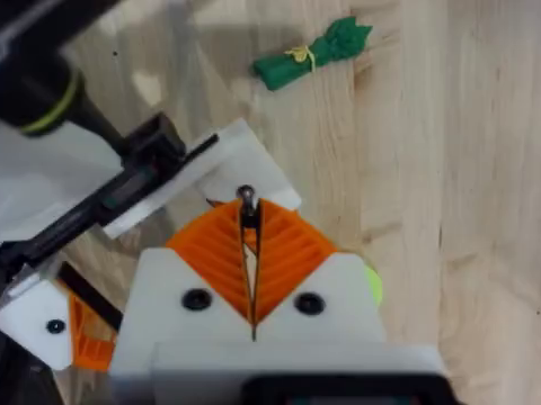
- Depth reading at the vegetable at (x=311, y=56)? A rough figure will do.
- 36 centimeters.
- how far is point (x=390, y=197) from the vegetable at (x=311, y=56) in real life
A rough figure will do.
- 18 centimeters.
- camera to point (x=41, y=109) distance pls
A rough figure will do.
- 8 centimeters.
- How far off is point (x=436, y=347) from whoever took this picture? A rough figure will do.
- 53 centimeters.
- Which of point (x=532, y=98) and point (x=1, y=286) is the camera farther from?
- Point (x=1, y=286).
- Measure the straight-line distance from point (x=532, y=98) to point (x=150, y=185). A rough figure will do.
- 42 centimeters.
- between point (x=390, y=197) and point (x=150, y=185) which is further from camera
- Point (x=390, y=197).
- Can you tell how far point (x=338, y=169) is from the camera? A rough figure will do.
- 42 centimeters.
